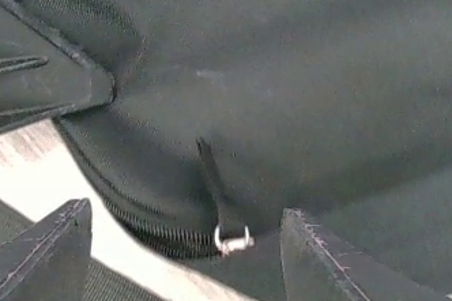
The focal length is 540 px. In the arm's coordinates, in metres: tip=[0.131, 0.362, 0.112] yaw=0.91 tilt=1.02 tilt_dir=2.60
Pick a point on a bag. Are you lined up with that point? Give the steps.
Bag: at (360, 27)
Where the gripper would land, going straight down: (223, 218)
Gap right in the picture ≈ 0.058 m
Gap up in the picture ≈ 0.077 m
Picture right, in the arm's axes = (cos(yaw), sin(yaw)) = (cos(0.91), sin(0.91)) = (0.614, 0.790)
Picture up, in the arm's axes = (-sin(yaw), cos(yaw)) = (-0.790, 0.614)
Move = gap right * picture right + gap up * picture up = 0.058 * (0.614, 0.790) + 0.077 * (-0.790, 0.614) = (-0.025, 0.093) m
New position = tip + move = (0.131, 0.362) + (-0.025, 0.093) = (0.106, 0.455) m
Distance to move = sqrt((-0.025)^2 + 0.093^2) = 0.096 m
Lined up (within 0.02 m)? 0.096 >= 0.02, so no
